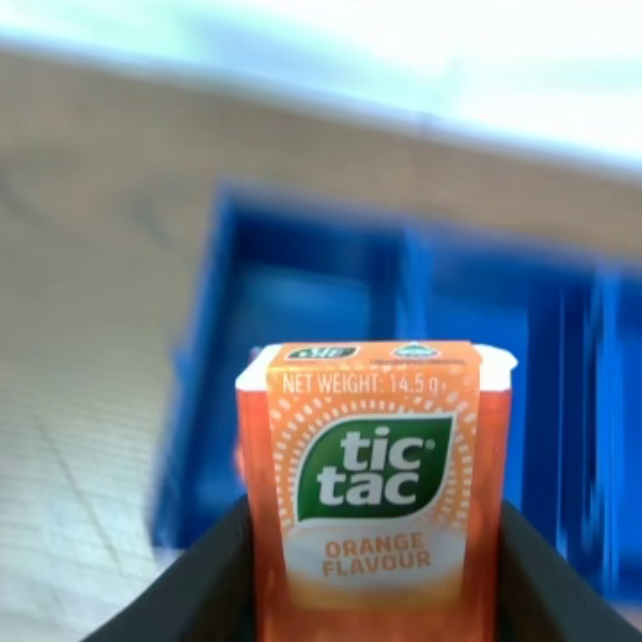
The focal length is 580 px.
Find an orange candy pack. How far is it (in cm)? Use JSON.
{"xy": [373, 418], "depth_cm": 7.2}
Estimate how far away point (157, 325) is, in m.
0.336
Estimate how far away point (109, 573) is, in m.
0.293
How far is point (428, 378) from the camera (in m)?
0.072
